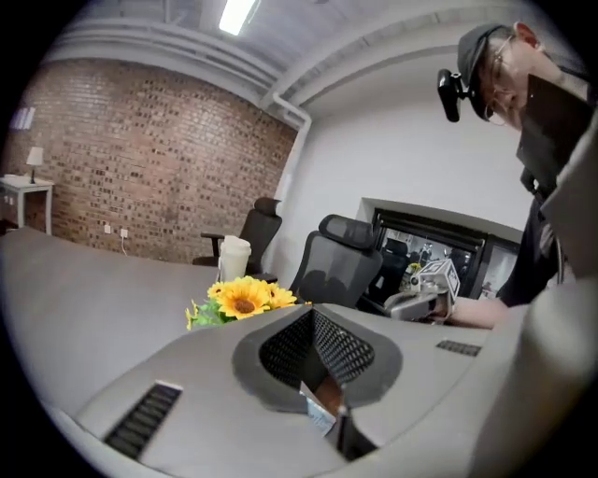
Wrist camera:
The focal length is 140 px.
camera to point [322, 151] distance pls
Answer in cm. 158.0
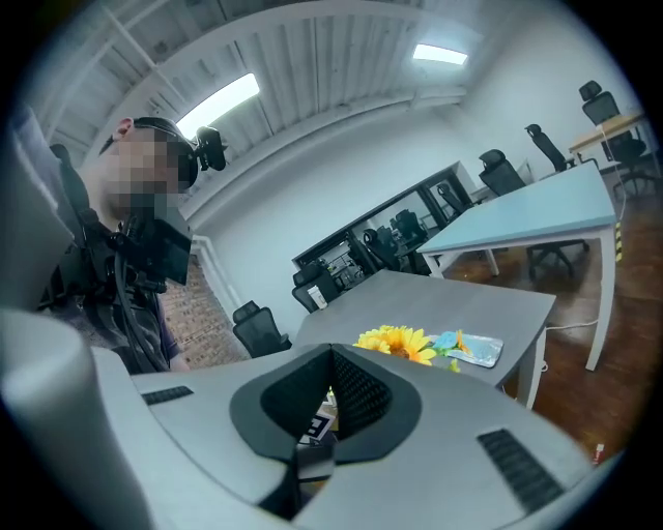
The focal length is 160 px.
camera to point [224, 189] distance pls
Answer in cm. 157.1
